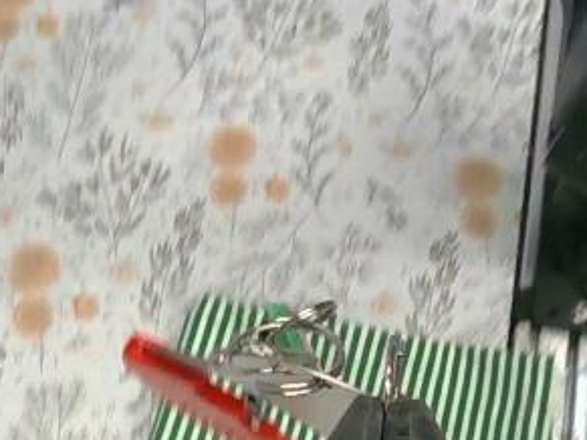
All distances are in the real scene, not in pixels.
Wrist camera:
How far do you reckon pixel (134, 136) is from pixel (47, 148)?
7.0 centimeters
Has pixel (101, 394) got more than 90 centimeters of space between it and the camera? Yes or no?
no
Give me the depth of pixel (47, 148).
68.4 centimeters
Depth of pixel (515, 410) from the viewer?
53.6 centimeters
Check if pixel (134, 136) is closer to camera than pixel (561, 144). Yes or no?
no
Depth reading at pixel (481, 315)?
58.3 centimeters
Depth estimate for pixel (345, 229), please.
62.7 centimeters
